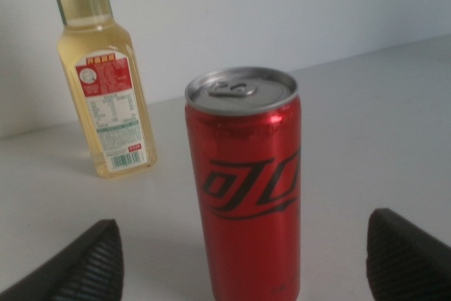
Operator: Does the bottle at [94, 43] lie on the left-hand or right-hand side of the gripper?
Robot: left
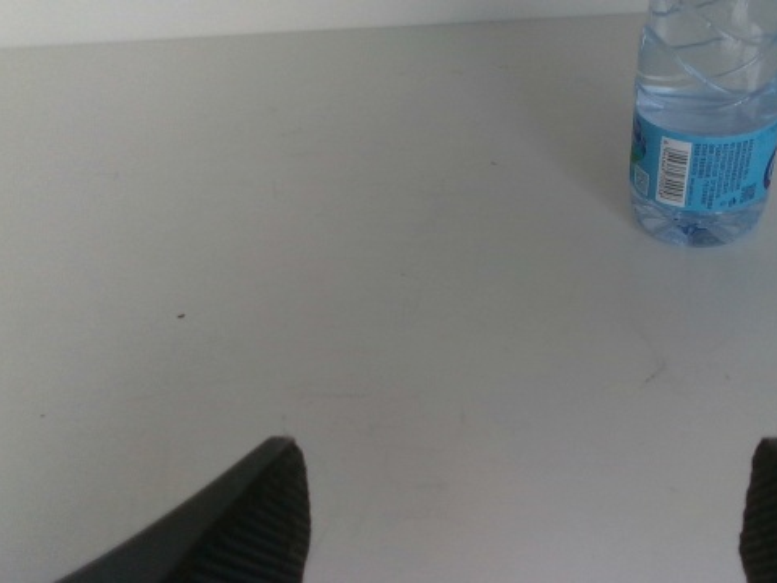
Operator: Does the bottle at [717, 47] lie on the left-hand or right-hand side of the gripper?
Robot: right
